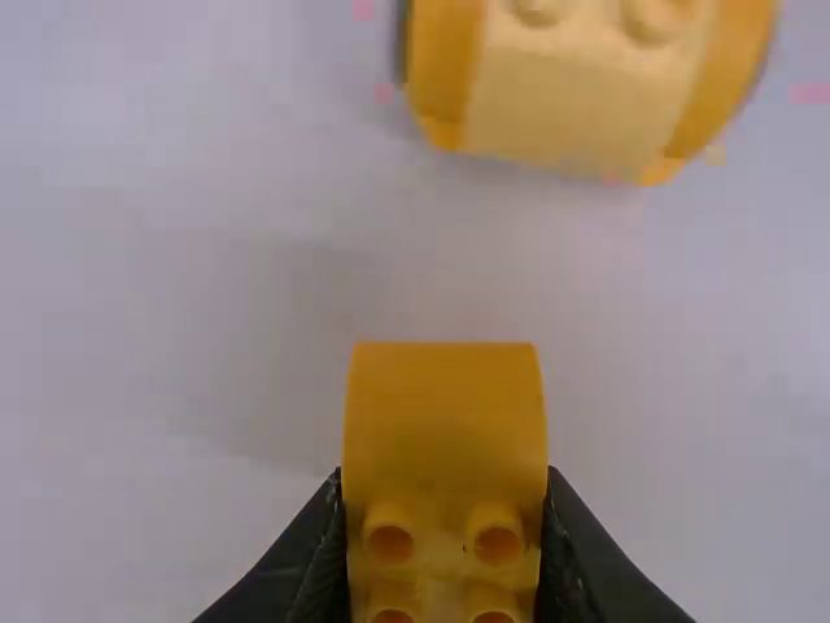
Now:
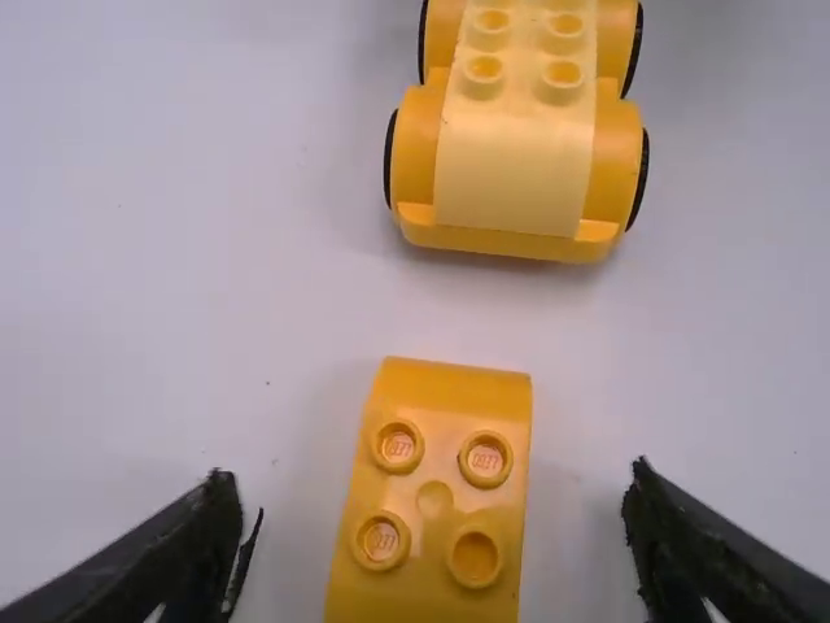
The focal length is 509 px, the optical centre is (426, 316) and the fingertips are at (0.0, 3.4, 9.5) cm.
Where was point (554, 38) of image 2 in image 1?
out of view
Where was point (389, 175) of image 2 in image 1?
[404, 65]
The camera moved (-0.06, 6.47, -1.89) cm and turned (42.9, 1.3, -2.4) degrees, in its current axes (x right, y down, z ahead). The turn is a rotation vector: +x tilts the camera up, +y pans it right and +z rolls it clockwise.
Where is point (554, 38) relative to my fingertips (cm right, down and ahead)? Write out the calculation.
In image 1: out of view, so can't triangulate
Estimated depth ≈ 11.2 cm
Right of the camera = (x - centre x) * depth / focal length = (554 - 426) * 11.2 / 509 = 2.8 cm
Down from the camera = (y - centre y) * depth / focal length = (38 - 316) * 11.2 / 509 = -6.1 cm
From the fingertips = (right, down, depth) - fingertips = (2.8, -6.1, 11.2) - (0.0, 3.4, 9.5) = (2.8, -9.5, 1.7) cm
Between the fingers? no
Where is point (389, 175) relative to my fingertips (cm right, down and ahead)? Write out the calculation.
In image 1: (404, 65)
Lens distortion: small
Without the rotation = (404, 65) rotated by (-42.9, -1.3, 2.4) degrees = (396, 467)
Parallax in y = 467 - 175 = 292 px
Pixels from centre = 467 - 316 = 151 px
Depth = (focal length * move down - pixels from centre * move ahead) / parallax = (509 * 6.47 - 151 * (-1.89)) / 292 = (3293.23 - (-285.39)) / 292 = 3578.62 / 292 = 12.3 cm
Right of the camera = (x - centre x) * depth / focal length = (389 - 426) * 12.3 / 509 = -0.9 cm
Down from the camera = (y - centre y) * depth / focal length = (175 - 316) * 12.3 / 509 = -3.4 cm
From the fingertips = (right, down, depth) - fingertips = (-0.9, -3.4, 12.3) - (0.0, 3.4, 9.5) = (-0.9, -6.8, 2.8) cm
Between the fingers? no
